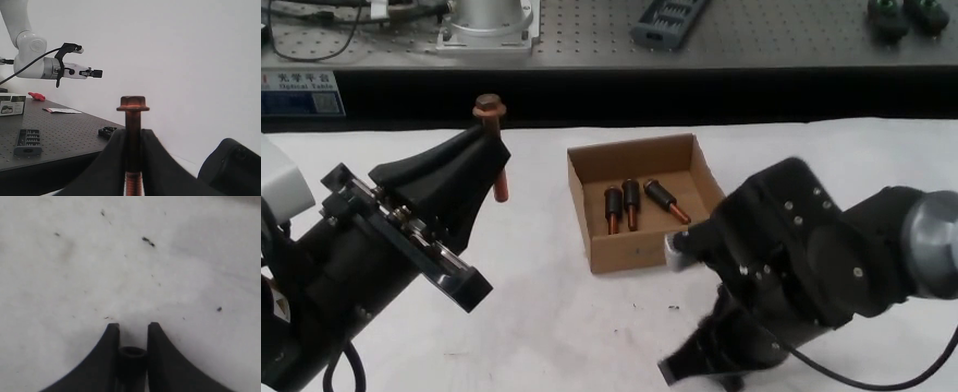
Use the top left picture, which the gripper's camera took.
Of point [245, 57] and point [79, 98], the one sitting further away is point [79, 98].
Of point [169, 102] and point [81, 111], the one sitting further away is point [81, 111].
Of point [193, 74] and point [63, 36], the one sitting further away is point [63, 36].
Point [114, 112] and point [81, 111] are 31.4 centimeters apart.
The depth at point [114, 112] is 116.9 centimeters.
